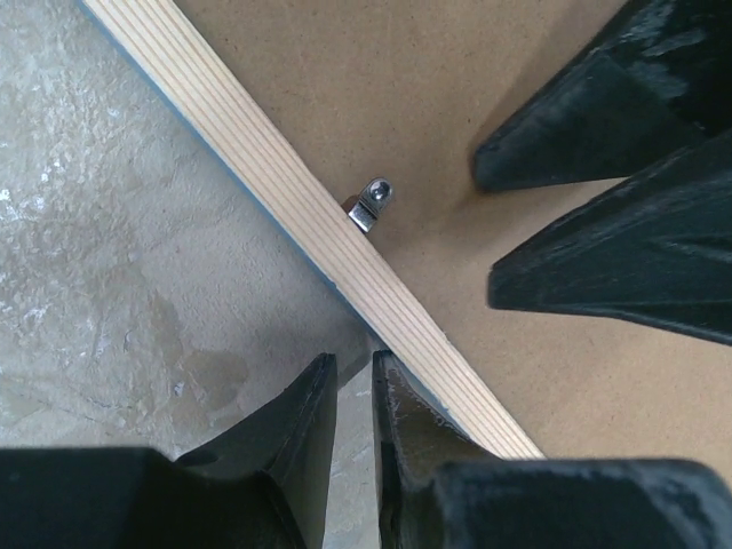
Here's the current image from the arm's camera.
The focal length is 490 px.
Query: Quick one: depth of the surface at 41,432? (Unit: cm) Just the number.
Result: 13.1
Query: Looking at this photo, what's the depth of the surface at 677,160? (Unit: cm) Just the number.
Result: 8.3
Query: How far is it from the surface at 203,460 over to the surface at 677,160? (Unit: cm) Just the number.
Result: 9.1
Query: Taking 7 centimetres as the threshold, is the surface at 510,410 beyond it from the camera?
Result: Yes
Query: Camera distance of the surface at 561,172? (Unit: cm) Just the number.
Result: 13.6
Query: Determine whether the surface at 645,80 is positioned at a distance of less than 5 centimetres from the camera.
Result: No
